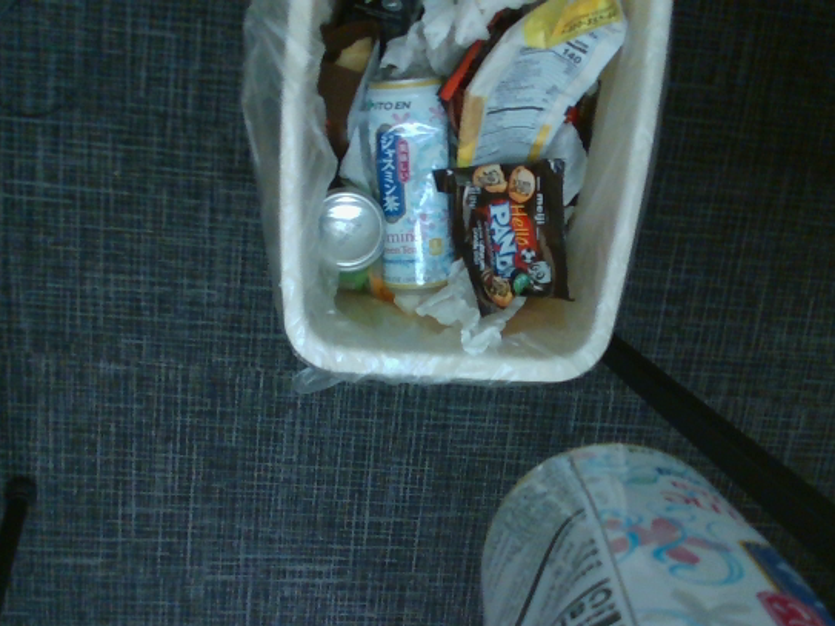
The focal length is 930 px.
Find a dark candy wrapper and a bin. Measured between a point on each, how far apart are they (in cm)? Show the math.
Dark candy wrapper: at (511, 233), depth ≈ 62.9 cm
Bin: at (612, 233), depth ≈ 59.1 cm
Difference in the image plane ≈ 6.1 cm
Depth difference = 62.9 − 59.1 = 3.8 cm
Distance = √(difference in the image plane² + depth difference²) = √(6.1² + 3.8²) = 7.2 cm
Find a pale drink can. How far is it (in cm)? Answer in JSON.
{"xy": [406, 186], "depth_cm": 61.8}
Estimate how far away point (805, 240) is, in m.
0.976
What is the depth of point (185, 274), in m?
0.924
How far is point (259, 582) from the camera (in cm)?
102.9
